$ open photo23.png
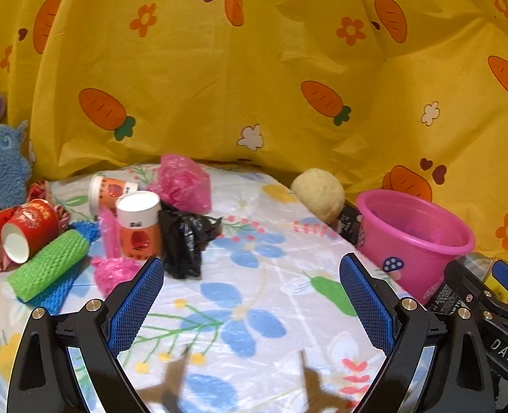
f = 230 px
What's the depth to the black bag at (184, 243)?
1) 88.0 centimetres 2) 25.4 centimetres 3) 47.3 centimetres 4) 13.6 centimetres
2
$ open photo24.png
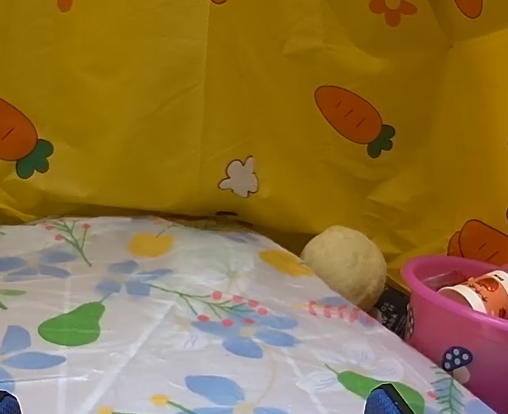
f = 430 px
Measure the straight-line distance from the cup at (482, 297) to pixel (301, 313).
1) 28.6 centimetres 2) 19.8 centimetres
2
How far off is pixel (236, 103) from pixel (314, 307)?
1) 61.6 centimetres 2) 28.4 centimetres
2
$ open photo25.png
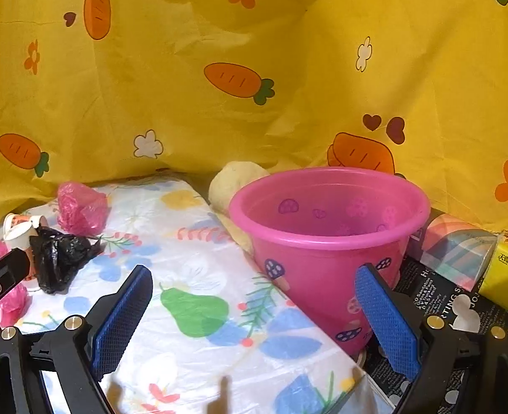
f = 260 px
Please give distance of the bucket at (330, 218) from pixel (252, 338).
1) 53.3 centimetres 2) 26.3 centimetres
2
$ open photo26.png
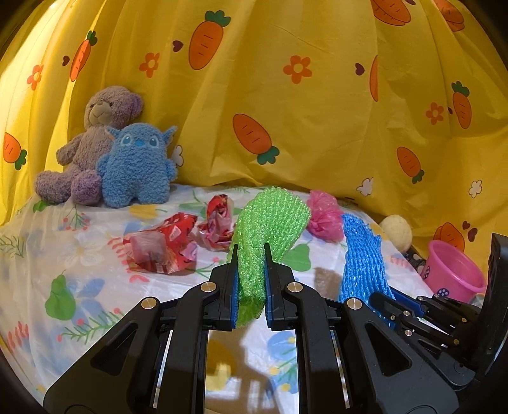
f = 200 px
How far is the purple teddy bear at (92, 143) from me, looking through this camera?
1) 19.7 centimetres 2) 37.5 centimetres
2
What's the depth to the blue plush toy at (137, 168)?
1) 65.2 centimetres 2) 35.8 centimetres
2
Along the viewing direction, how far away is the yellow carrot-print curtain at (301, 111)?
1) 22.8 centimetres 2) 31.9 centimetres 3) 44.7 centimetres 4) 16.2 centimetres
3
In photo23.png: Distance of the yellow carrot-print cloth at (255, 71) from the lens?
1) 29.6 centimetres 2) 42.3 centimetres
2
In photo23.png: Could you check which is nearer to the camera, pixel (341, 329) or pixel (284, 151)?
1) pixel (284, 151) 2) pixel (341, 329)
2
